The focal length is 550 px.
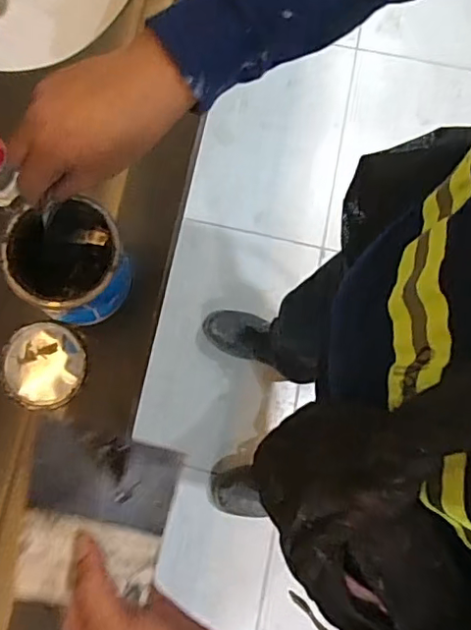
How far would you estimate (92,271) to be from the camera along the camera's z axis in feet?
1.900

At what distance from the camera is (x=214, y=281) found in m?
1.459

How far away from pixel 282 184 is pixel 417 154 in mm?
940

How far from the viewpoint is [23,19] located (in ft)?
2.746

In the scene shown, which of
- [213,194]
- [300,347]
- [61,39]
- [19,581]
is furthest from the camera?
[213,194]

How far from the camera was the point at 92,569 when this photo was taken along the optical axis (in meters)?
0.336

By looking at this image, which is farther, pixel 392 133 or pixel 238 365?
pixel 392 133

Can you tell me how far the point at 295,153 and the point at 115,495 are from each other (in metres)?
1.311

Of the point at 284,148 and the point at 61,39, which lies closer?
the point at 61,39

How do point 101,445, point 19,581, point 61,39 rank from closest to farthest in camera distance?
1. point 19,581
2. point 101,445
3. point 61,39

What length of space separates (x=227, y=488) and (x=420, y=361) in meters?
1.070

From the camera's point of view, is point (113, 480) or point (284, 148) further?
point (284, 148)

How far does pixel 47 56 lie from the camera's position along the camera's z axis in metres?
0.861

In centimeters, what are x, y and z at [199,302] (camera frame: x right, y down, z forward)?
(-9.8, -3.7, 144.3)

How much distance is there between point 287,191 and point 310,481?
1279mm

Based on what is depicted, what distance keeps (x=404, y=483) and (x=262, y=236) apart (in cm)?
122.7

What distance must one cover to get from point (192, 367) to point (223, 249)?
1.059 ft

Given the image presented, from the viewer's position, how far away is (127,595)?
35.3 cm

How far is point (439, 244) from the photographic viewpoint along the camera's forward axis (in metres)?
0.330

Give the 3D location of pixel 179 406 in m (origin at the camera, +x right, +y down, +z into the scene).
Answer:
(-0.144, 0.219, 1.380)

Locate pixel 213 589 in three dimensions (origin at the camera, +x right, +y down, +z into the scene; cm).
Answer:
(-6.1, 63.7, 138.3)

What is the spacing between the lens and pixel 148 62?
0.327 meters

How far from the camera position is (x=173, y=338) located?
1402 millimetres
